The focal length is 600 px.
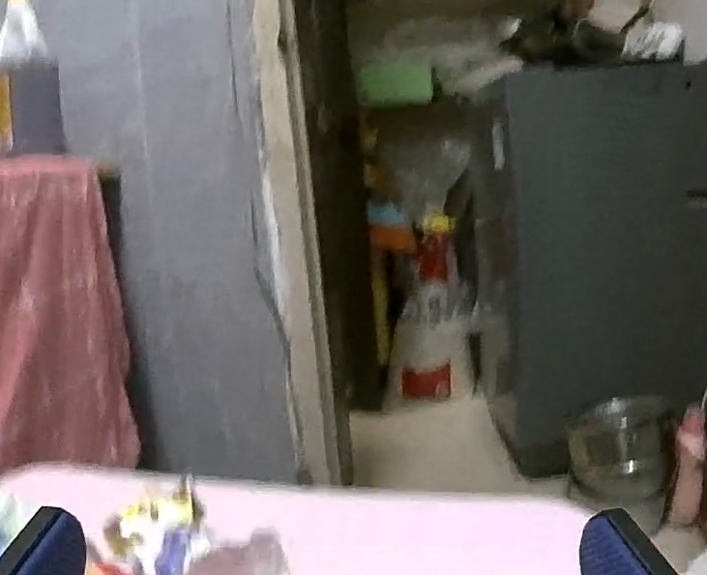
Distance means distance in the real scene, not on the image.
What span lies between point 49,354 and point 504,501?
0.477 m

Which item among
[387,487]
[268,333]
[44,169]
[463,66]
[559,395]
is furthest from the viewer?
[463,66]

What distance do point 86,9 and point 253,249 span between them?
17.17 inches

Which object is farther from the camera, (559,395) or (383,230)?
(383,230)

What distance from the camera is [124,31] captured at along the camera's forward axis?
0.731 meters

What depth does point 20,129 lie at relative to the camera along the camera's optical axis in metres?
0.609

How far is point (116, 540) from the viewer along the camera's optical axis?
0.297m

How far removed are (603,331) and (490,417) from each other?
51.5cm

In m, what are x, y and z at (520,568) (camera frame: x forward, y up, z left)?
(0.276, -0.144, -0.089)

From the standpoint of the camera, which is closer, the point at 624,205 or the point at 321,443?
the point at 321,443

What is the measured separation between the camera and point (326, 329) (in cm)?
83.8

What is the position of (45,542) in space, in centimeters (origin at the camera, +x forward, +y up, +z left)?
(8.4, -4.2, 5.2)

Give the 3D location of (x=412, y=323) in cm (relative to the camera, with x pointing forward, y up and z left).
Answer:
(170.2, -10.3, -16.9)

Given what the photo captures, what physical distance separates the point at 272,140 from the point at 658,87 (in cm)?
78.2

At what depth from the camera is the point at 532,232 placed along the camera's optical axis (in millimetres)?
1091

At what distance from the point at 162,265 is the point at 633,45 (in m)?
1.180

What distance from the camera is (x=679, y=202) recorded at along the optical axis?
105.9cm

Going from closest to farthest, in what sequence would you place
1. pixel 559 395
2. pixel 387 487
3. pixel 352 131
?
1. pixel 559 395
2. pixel 387 487
3. pixel 352 131

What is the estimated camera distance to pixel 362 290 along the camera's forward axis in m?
1.615

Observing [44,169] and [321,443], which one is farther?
[321,443]

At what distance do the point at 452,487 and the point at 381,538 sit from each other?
0.979 meters

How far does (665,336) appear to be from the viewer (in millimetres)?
1105

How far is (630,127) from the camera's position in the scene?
40.93 inches
